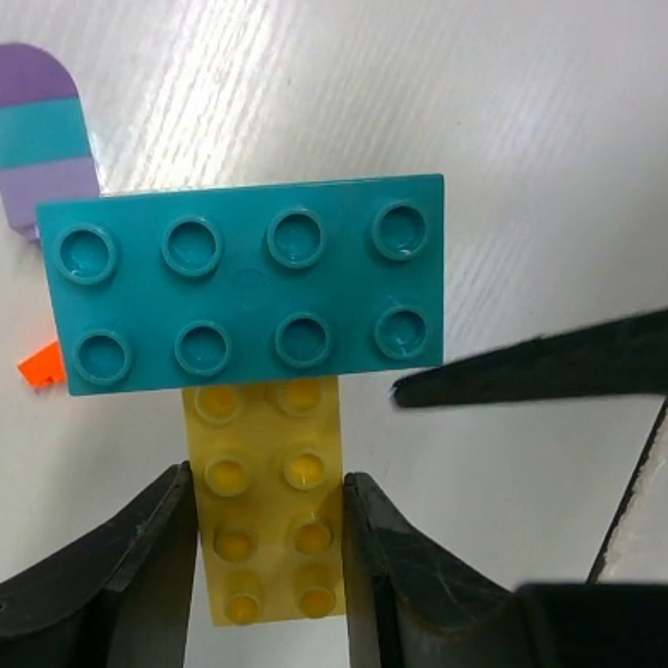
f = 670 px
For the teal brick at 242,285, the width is 0.031 m.
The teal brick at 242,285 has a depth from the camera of 0.107 m.
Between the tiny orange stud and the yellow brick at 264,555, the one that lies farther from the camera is the tiny orange stud.
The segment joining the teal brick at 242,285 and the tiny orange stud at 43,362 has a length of 0.156 m.
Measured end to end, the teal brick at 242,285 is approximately 0.064 m.
